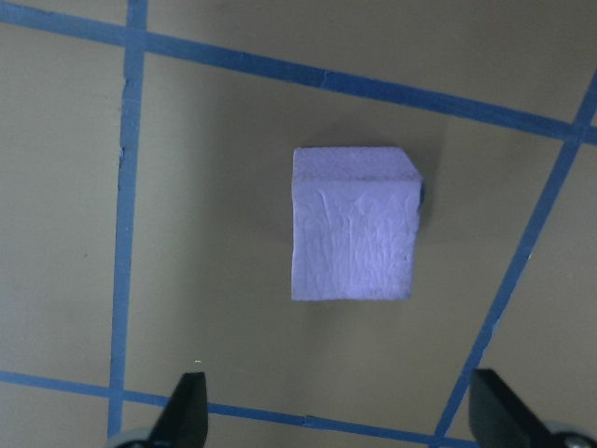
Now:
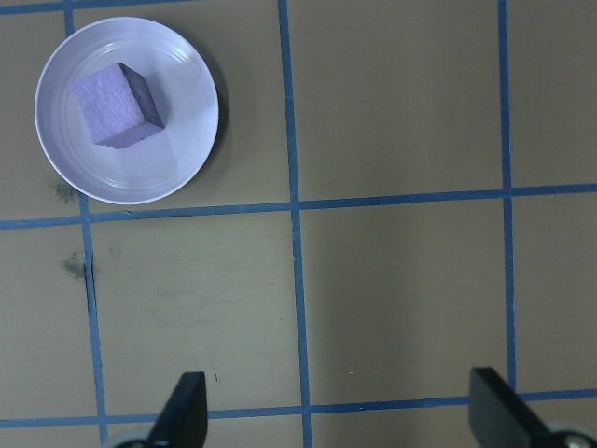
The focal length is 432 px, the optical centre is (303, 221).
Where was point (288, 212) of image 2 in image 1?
[119, 49]
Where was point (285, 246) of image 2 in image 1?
[105, 124]
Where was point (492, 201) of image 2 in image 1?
[545, 140]
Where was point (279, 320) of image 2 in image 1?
[81, 257]
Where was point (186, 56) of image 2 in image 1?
out of view
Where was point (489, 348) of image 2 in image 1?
[431, 374]
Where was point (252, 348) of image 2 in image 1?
[28, 290]
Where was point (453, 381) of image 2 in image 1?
[360, 404]
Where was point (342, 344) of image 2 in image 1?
[192, 319]
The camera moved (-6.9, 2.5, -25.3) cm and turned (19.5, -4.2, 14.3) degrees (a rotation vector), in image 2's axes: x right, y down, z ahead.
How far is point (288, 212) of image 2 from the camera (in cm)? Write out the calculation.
In image 1: (119, 49)
Lens distortion: small
Corrected for the turn = (119, 49) rotated by (-19.5, 4.2, -14.3) degrees = (148, 247)
Disparity in x = 148 - 288 = -140 px
Pixels from centre = 148 - 303 = -155 px
Depth = (focal length * move right - pixels from centre * move ahead) / disparity = (432 * (-6.9) - (-155) * (-25.3)) / (-140) = (-2980.8 - 3921.5) / (-140) = -6902.3 / (-140) = 49.3 cm
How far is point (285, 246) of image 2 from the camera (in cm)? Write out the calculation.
In image 1: (105, 124)
Lens distortion: small
Corrected for the turn = (105, 124) rotated by (-19.5, 4.2, -14.3) degrees = (143, 319)
Disparity in x = 143 - 285 = -142 px
Pixels from centre = 143 - 303 = -160 px
Depth = (focal length * move right - pixels from centre * move ahead) / disparity = (432 * (-6.9) - (-160) * (-25.3)) / (-142) = (-2980.8 - 4048) / (-142) = -7028.8 / (-142) = 49.5 cm
